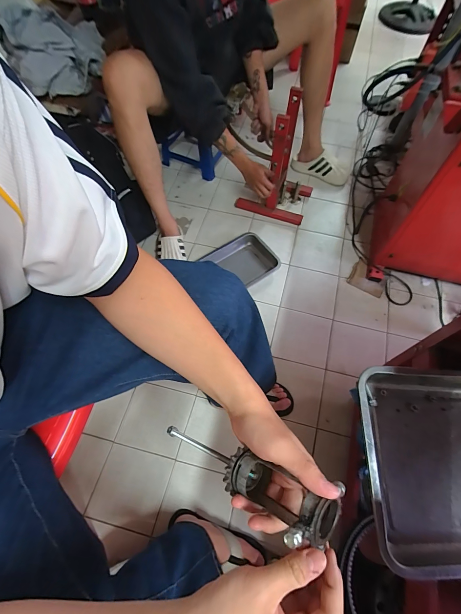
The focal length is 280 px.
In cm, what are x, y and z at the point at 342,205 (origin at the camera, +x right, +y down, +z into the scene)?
(49.0, -42.3, 126.0)

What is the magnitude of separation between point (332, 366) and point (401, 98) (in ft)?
3.687

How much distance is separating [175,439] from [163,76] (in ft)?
3.371

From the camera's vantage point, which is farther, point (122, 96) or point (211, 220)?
point (211, 220)

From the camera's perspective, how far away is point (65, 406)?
1.357 ft

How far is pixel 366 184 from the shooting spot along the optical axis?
1.298 meters

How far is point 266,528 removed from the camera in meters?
0.240

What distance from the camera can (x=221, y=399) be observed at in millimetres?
311

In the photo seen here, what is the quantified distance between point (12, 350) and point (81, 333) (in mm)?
96

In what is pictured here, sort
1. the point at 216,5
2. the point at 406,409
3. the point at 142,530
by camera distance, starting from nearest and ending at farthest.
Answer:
the point at 406,409 → the point at 142,530 → the point at 216,5

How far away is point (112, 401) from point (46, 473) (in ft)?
1.494

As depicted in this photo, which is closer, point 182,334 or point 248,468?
point 248,468

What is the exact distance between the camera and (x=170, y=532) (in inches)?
22.58

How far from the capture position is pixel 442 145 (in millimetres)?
940

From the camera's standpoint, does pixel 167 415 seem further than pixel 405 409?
Yes

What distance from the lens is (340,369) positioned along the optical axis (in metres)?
0.903

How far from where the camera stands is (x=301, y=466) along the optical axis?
22.7 centimetres

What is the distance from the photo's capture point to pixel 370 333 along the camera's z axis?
0.965 metres

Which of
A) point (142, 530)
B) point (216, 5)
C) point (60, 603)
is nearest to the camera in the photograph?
point (60, 603)

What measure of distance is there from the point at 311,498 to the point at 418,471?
32.7cm

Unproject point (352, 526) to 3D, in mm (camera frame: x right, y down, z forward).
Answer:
(290, 525, 583)

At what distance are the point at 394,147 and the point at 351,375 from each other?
112.9 centimetres

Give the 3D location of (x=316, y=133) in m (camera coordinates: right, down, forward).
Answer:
(0.358, -0.693, 1.237)
